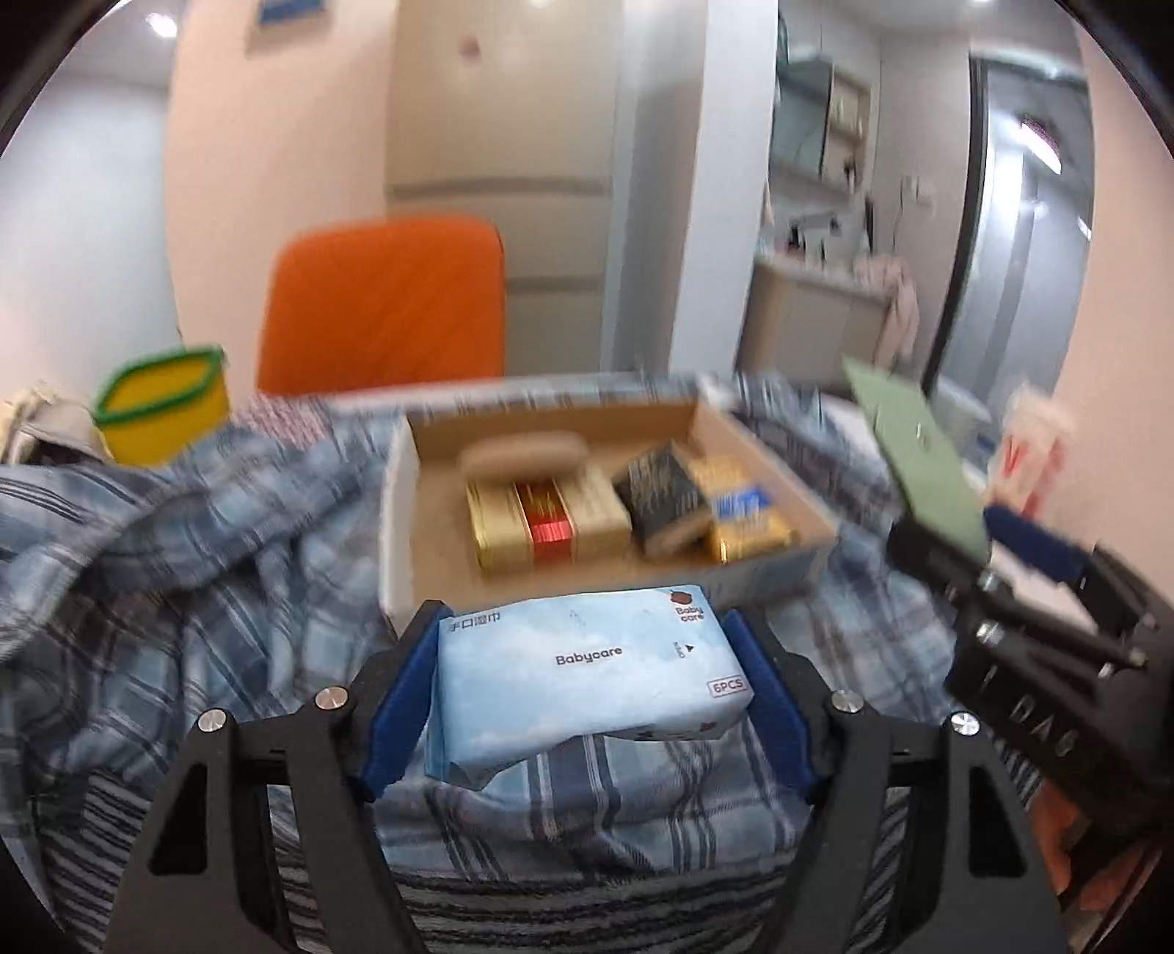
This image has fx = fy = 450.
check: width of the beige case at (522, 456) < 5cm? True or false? true
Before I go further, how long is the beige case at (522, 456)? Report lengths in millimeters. Approximately 81mm.
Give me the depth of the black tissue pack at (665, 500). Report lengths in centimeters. Around 27.0cm.
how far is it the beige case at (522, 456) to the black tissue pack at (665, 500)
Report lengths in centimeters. They're about 9.0cm apart.
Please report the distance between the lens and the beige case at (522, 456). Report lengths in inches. Depth: 10.4in.
